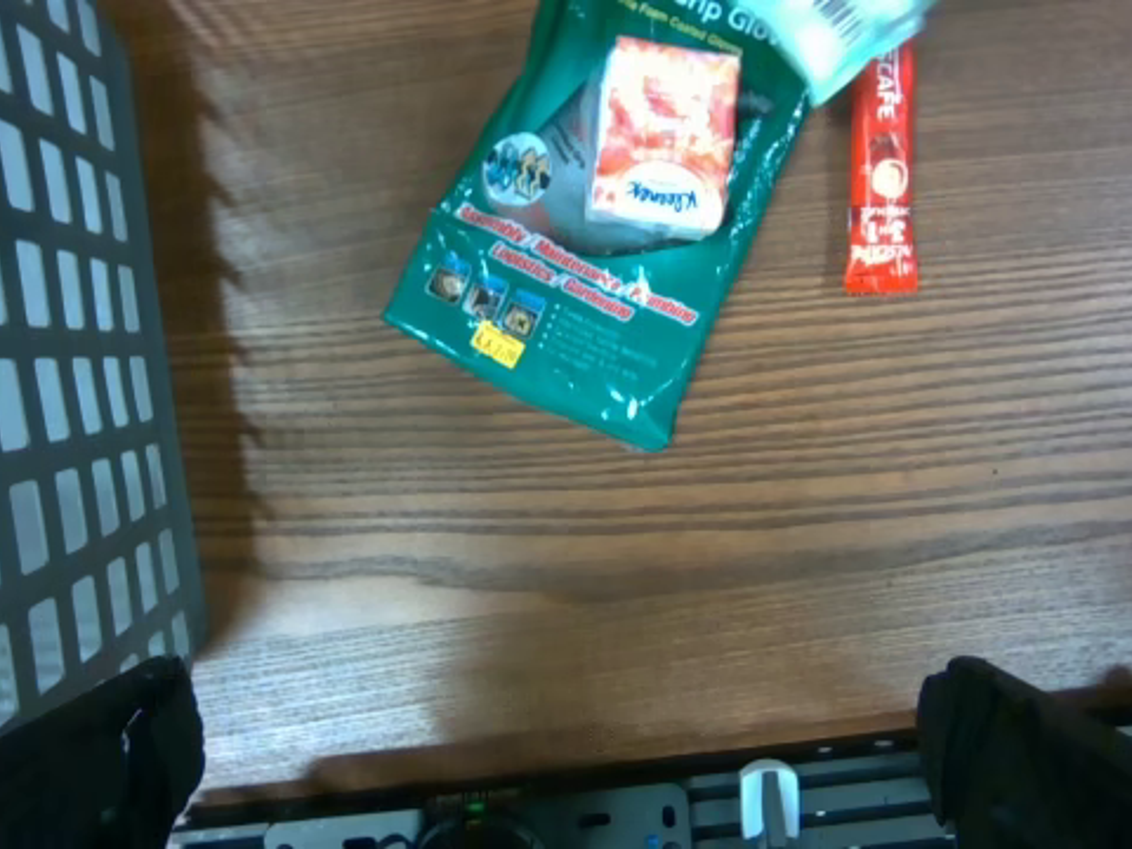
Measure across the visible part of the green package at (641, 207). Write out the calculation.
Real size ≈ 12.4 cm
Opposite edges: (482, 141), (745, 250)
Apparent size = √((745 − 482)² + (250 − 141)²) = 285 px
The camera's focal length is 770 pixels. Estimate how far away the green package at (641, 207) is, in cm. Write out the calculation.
Depth = focal length × real size ÷ apparent size = 770 × 12.4 ÷ 285 = 33.5 cm
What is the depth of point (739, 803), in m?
0.353
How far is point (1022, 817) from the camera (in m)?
0.079
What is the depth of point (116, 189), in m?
0.300
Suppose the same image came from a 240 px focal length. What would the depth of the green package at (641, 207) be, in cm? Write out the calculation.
Depth = focal length × real size ÷ apparent size = 240 × 12.4 ÷ 285 = 10.4 cm
